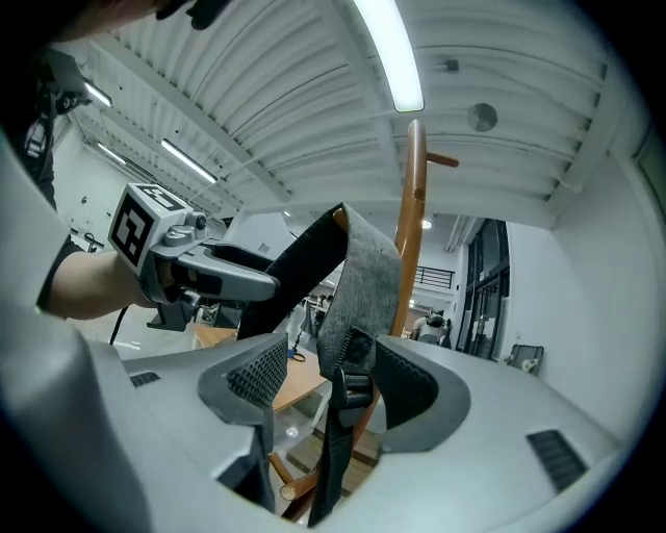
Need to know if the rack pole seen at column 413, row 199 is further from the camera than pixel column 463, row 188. no
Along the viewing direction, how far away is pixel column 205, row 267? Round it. The camera is 13 centimeters from pixel column 205, row 267.
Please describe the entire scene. In the foreground, the grey jaws of a gripper surround a grey and black strap with a black buckle, which hangs on a wooden stand. To the left, a person's arm extends toward another grey gripper that carries a black and white square marker. The surroundings are a bright indoor space with white walls, a white corrugated ceiling, long light fixtures and dark-framed glass on the right.
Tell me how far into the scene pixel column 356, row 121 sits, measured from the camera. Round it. Roughly 108 centimeters.
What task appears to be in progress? Handling a strap on a wooden stand.
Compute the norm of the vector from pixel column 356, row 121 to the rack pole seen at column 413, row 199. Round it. Around 146 centimeters, point to point.
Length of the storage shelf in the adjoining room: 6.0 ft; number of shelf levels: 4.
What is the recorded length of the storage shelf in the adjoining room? The recorded length of the storage shelf is 6.0 ft.
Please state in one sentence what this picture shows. A fisheye view shows gripper jaws around a grey and black strap hanging from a wooden stand, with a second hand-held device beside it in a large white room.
